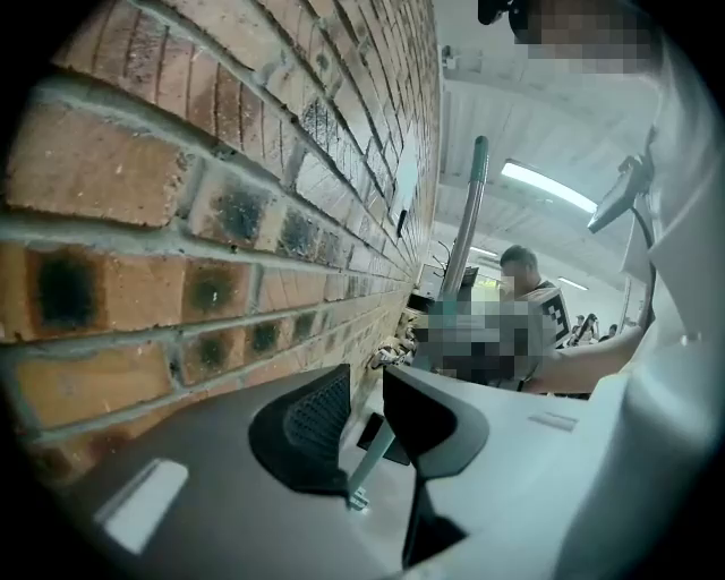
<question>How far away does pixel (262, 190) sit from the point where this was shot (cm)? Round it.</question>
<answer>About 12 centimeters.</answer>
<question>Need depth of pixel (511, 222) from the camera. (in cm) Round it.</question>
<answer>About 257 centimeters.</answer>
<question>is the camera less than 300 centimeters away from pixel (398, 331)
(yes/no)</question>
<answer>Yes.</answer>
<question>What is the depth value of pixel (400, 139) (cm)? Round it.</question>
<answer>About 35 centimeters.</answer>
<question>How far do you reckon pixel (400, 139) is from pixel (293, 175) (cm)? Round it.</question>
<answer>About 38 centimeters.</answer>
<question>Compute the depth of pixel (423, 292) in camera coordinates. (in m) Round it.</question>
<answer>About 2.90 meters.</answer>
